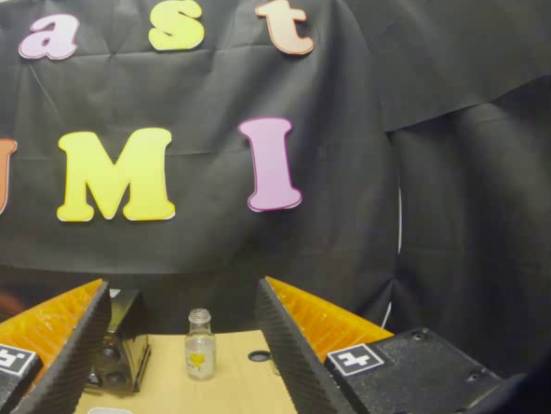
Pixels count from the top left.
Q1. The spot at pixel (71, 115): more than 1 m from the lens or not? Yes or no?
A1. No.

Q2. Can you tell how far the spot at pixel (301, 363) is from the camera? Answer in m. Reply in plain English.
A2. Measured from the camera, the spot at pixel (301, 363) is 0.092 m away.

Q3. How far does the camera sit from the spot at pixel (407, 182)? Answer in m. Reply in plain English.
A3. The camera sees the spot at pixel (407, 182) at a depth of 0.880 m.

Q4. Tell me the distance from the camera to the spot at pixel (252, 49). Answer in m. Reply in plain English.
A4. Looking through the camera, the spot at pixel (252, 49) is about 0.863 m away.

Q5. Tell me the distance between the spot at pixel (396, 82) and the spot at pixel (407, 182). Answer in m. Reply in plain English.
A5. In the real scene, the spot at pixel (396, 82) and the spot at pixel (407, 182) are separated by 0.355 m, point to point.

